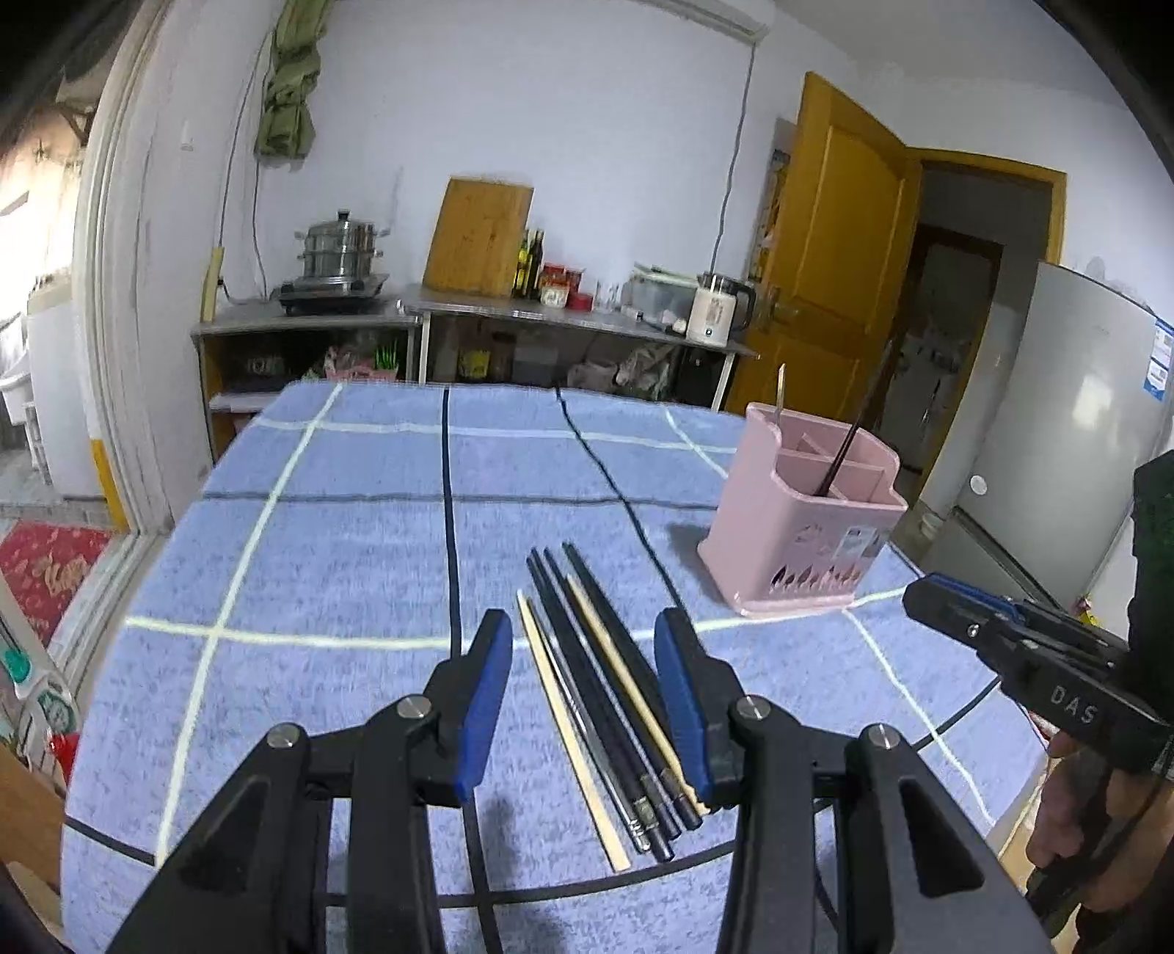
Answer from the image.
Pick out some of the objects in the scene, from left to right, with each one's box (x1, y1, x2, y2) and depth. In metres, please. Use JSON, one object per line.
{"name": "metal steamer pot", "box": [295, 209, 390, 280], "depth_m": 1.048}
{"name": "wooden cutting board", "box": [423, 178, 533, 296], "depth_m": 1.368}
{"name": "wooden chopstick", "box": [517, 590, 631, 873], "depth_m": 0.167}
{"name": "black chopstick", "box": [527, 550, 674, 862], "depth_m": 0.213}
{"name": "black chopstick", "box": [544, 549, 701, 840], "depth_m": 0.218}
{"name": "black chopstick", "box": [563, 542, 671, 738], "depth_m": 0.268}
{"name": "clear plastic box", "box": [628, 269, 699, 325], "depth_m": 1.492}
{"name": "white electric kettle", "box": [685, 272, 756, 346], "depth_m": 1.338}
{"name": "pink plastic utensil holder", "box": [698, 404, 907, 616], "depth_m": 0.307}
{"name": "wooden door", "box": [726, 73, 921, 420], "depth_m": 1.375}

